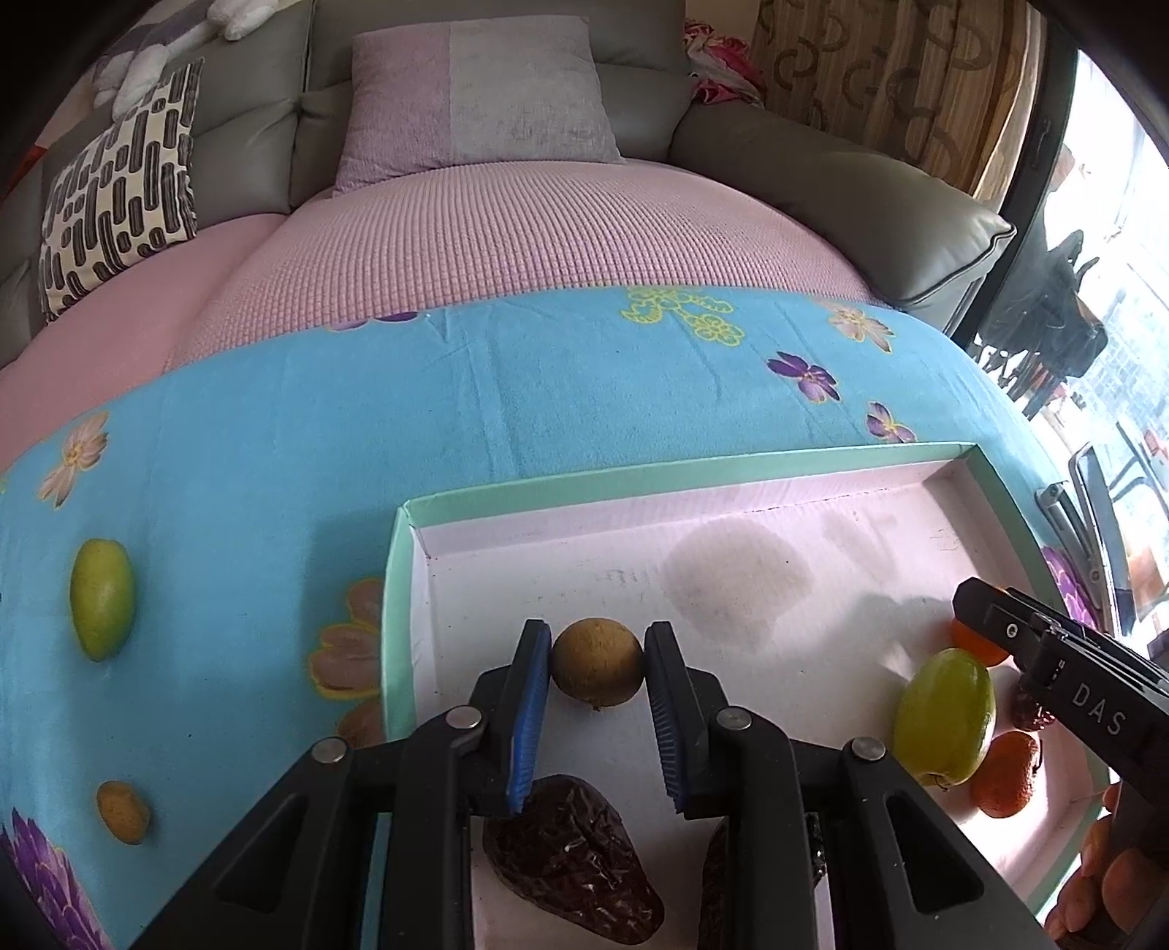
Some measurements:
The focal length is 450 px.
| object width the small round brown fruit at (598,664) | 24 millimetres |
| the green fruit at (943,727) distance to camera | 93 millimetres |
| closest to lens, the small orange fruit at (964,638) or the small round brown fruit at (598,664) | The small round brown fruit |
